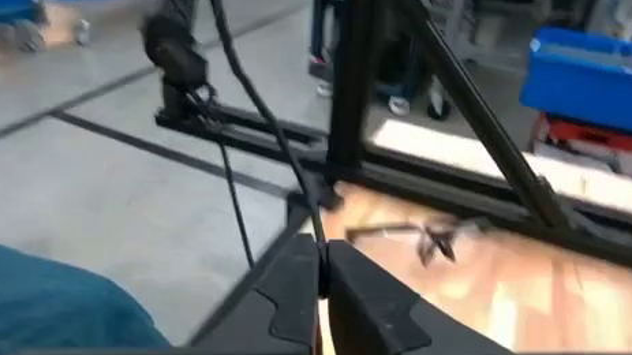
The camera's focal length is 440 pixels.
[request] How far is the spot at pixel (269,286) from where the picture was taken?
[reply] The depth is 7.6 cm.
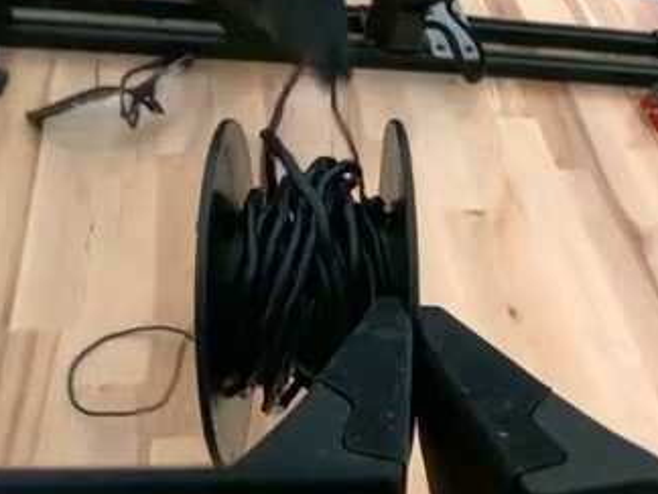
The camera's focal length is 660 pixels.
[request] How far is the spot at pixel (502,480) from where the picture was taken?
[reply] The depth is 6.3 cm.
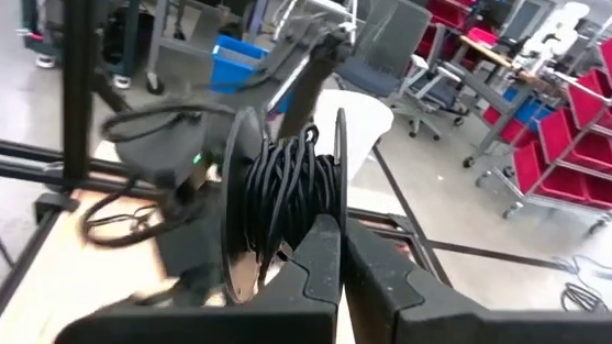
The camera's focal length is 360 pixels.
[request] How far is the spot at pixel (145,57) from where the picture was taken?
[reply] The depth is 257.8 cm.
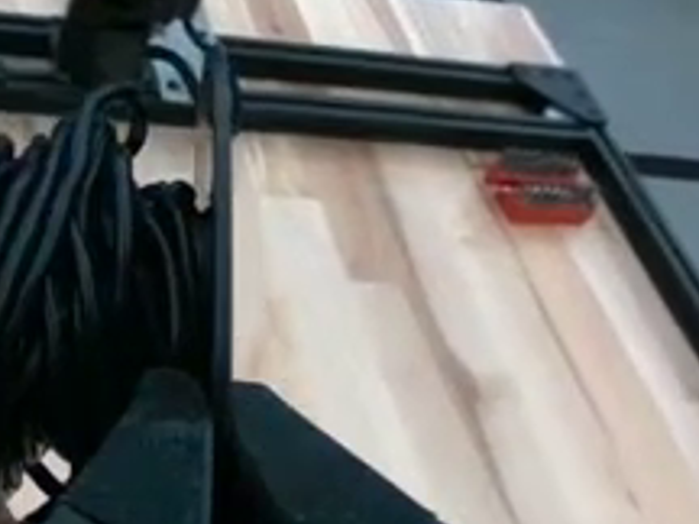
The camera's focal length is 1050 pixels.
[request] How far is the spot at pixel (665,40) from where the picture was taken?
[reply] The depth is 278.4 cm.
